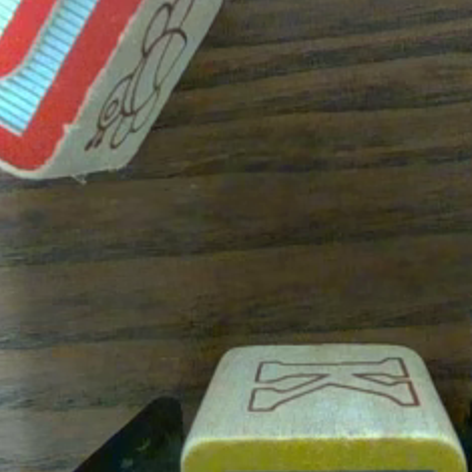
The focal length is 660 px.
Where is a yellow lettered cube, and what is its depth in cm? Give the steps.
Pixel: (324, 462)
Opposite edges: (183, 455), (462, 455)
Apparent size = 462 - 183 = 279 px
Real size ≈ 2.9 cm
Distance from the camera = focal length * real size / apparent size = 660 * 2.9 / 279 = 6.9 cm
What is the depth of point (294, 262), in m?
0.10
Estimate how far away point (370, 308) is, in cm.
9.6
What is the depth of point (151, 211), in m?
0.10
